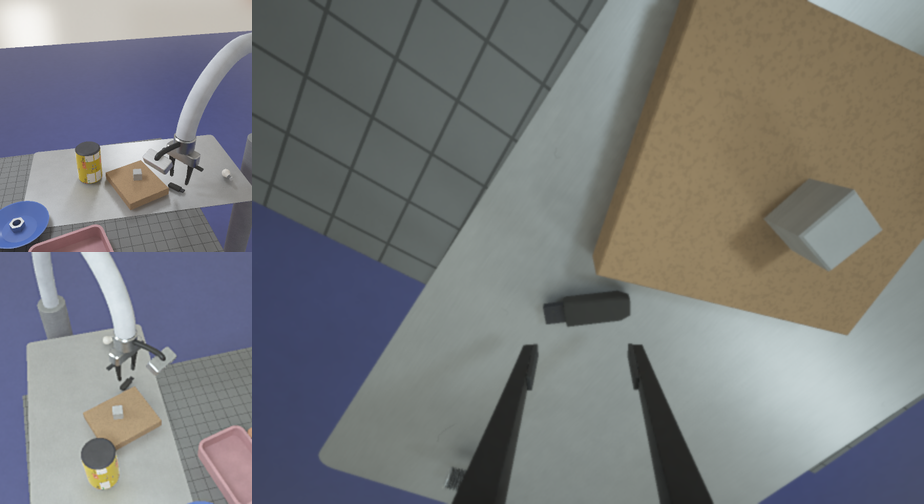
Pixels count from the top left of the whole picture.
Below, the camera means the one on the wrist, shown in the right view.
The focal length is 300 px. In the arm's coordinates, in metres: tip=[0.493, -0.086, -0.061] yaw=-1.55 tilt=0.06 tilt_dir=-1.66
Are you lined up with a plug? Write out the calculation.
Plug: pixel (588, 309)
Spot straight below the gripper: (580, 319)
Gap right in the image ≈ 0.004 m
Gap up in the image ≈ 0.007 m
Image right, in the arm's axes = (cos(yaw), sin(yaw)) = (cos(-1.55), sin(-1.55)) = (0.021, -1.000)
Image up, in the arm's axes = (-sin(yaw), cos(yaw)) = (1.000, 0.021)
Move = gap right * image right + gap up * image up = 0.004 * (0.021, -1.000) + 0.007 * (1.000, 0.021) = (0.007, -0.004) m
Goal = tip + move = (0.493, -0.086) + (0.007, -0.004) = (0.500, -0.090) m
Length of the move = sqrt(0.007^2 + (-0.004)^2) = 0.008 m
Lined up (within 0.02 m)? 0.008 < 0.02, so yes
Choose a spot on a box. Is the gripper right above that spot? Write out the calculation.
Box: pixel (754, 145)
Spot straight below the gripper: (580, 319)
Gap right in the image ≈ 0.072 m
Gap up in the image ≈ 0.097 m
Image right, in the arm's axes = (cos(yaw), sin(yaw)) = (cos(-1.55), sin(-1.55)) = (0.021, -1.000)
Image up, in the arm's axes = (-sin(yaw), cos(yaw)) = (1.000, 0.021)
Move = gap right * image right + gap up * image up = 0.072 * (0.021, -1.000) + 0.097 * (1.000, 0.021) = (0.099, -0.070) m
Goal = tip + move = (0.493, -0.086) + (0.099, -0.070) = (0.592, -0.156) m
Length of the move = sqrt(0.099^2 + (-0.070)^2) = 0.121 m
Lined up (within 0.02 m)? 0.121 >= 0.02, so no
